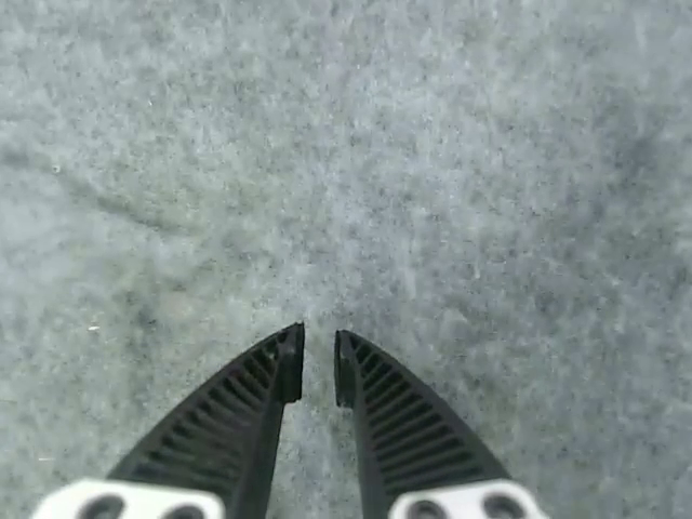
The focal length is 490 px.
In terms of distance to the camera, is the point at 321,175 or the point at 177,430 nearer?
the point at 177,430

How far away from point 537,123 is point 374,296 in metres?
0.09

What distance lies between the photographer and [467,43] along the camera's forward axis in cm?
17.9

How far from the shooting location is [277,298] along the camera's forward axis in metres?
0.16

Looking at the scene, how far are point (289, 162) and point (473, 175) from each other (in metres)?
0.07

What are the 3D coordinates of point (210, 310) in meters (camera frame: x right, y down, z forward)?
(-0.048, 0.017, 0.162)

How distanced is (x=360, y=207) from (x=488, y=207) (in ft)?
0.15

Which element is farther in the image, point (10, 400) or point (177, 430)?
point (10, 400)

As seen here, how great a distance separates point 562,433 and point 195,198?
0.15 metres

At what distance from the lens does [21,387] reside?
6.13 inches

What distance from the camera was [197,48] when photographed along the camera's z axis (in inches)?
6.92

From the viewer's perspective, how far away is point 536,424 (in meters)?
0.16

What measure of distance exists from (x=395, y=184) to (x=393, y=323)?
49mm

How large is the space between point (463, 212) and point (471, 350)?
0.156 ft

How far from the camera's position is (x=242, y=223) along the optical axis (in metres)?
0.17

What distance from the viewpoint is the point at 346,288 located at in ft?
0.54

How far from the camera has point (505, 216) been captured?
170mm

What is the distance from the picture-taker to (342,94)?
0.17m

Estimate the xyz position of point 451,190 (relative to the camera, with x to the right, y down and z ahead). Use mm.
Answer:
(33, -24, 171)

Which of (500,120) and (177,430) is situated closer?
(177,430)

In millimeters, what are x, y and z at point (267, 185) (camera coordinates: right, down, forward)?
(-31, -26, 169)
